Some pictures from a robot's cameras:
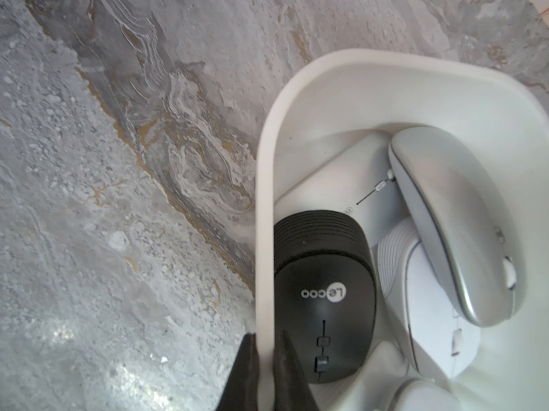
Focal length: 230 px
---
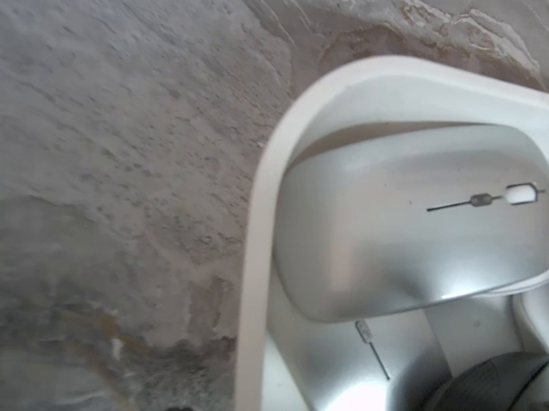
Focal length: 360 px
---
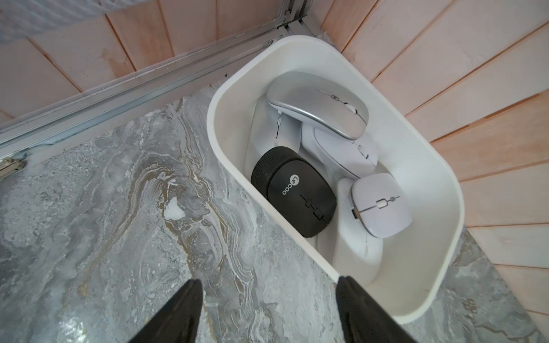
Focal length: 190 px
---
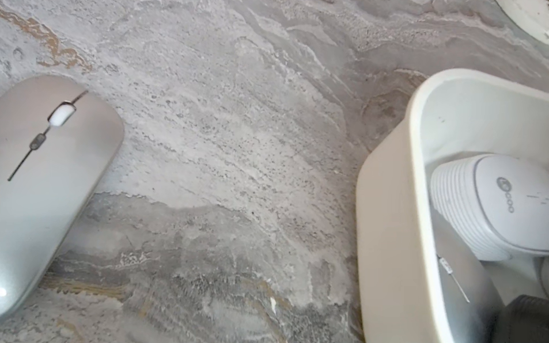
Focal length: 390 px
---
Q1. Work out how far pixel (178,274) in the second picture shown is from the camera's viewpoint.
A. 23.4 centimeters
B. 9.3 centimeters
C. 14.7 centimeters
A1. C

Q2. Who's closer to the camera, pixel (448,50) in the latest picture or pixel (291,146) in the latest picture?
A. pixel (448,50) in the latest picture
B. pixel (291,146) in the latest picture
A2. B

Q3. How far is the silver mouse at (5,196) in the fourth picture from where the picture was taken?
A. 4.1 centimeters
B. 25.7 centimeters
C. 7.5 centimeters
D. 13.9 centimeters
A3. D

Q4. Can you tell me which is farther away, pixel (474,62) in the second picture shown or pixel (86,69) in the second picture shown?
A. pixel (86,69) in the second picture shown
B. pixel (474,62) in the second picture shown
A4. B

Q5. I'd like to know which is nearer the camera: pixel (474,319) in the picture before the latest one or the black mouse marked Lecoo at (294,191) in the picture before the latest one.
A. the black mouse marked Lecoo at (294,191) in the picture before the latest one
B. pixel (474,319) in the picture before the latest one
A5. A

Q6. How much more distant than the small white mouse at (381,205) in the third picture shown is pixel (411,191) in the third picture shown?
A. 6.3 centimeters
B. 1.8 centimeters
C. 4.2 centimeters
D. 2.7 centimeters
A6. C

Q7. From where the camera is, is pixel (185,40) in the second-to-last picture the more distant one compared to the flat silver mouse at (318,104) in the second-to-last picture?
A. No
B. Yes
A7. B

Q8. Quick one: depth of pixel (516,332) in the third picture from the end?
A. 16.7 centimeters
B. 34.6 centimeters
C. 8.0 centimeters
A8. A

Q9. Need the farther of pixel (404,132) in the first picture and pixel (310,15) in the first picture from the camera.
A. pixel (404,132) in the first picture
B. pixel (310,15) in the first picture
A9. B

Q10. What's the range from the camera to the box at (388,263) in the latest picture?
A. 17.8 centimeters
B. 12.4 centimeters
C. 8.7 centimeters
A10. A

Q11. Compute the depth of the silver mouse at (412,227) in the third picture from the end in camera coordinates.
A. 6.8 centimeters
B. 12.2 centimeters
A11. B

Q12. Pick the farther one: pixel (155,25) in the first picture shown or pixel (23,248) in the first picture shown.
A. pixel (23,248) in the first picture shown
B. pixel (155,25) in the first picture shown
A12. B

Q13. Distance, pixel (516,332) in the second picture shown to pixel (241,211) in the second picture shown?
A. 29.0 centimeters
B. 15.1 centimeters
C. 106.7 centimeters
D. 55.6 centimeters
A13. B

